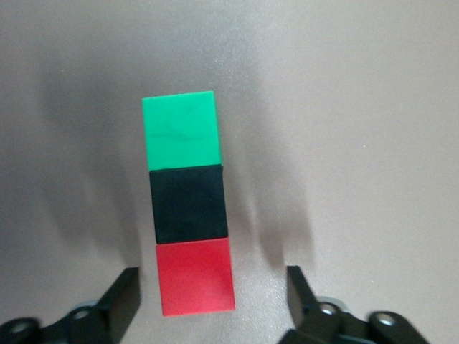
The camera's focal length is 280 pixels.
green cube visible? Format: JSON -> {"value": true}
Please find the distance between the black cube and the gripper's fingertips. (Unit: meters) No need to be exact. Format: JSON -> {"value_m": 0.06}
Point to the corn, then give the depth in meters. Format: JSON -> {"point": null, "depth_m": null}
